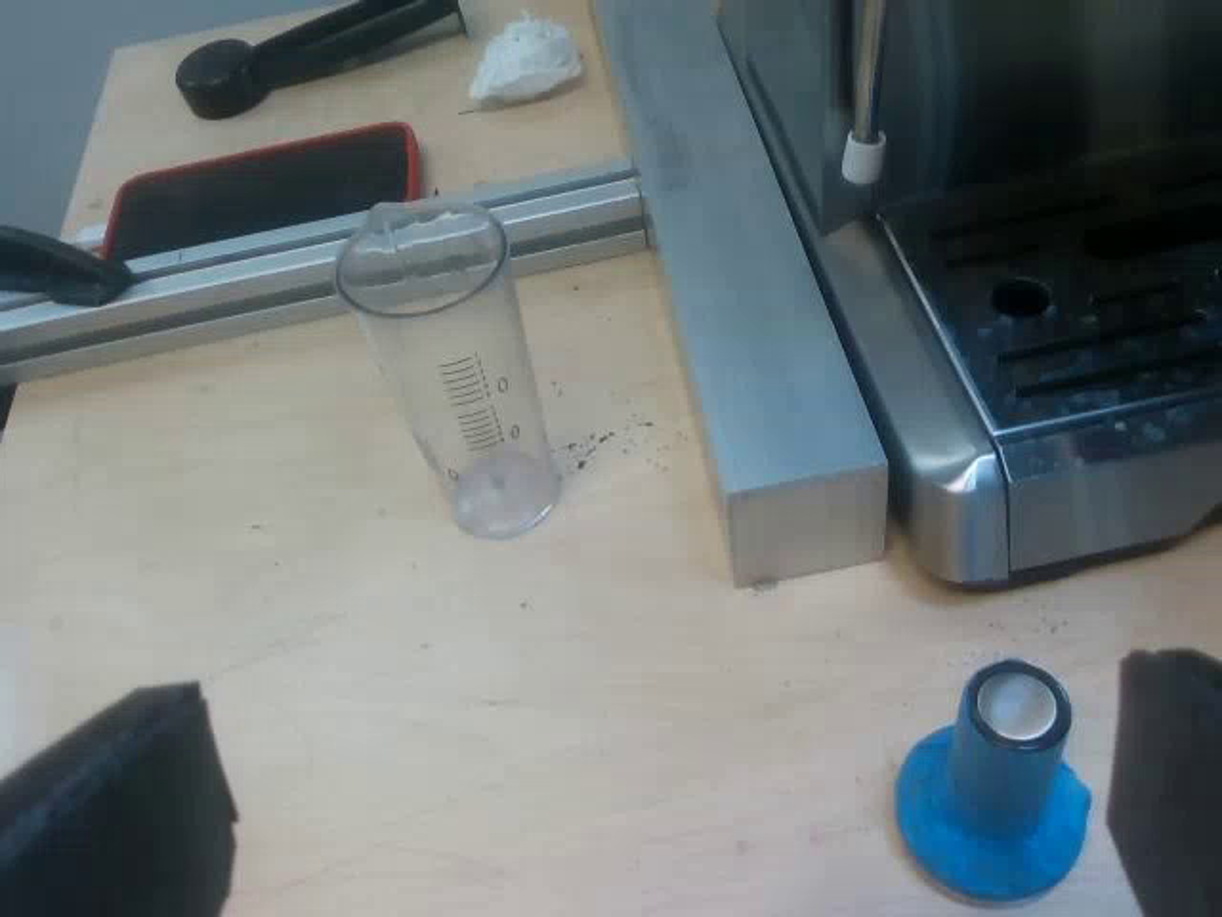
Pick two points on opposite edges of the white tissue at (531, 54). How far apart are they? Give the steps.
True span ≈ 5.5 cm
Edge pixels: (473, 84), (570, 35)
Apparent span = sqrt((570 - 473)^2 + (84 - 35)^2) = 109 px
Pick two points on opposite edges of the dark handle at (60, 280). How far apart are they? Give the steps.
True span ≈ 2.3 cm
Edge pixels: (56, 300), (69, 246)
Apparent span = sqrt((69 - 56)^2 + (300 - 246)^2) = 56 px
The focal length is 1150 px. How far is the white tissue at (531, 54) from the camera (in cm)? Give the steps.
Depth = focal length * true span / apparent span = 1150 * 5.5 / 109 = 58.0 cm
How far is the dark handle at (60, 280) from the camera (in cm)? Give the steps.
Depth = focal length * true span / apparent span = 1150 * 2.3 / 56 = 47.2 cm
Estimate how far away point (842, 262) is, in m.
0.407
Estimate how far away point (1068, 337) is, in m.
0.364
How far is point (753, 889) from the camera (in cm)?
32.4
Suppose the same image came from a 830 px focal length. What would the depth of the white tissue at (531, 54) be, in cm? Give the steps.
Depth = focal length * true span / apparent span = 830 * 5.5 / 109 = 41.9 cm
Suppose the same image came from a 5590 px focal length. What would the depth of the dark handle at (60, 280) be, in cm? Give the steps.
Depth = focal length * true span / apparent span = 5590 * 2.3 / 56 = 229.6 cm
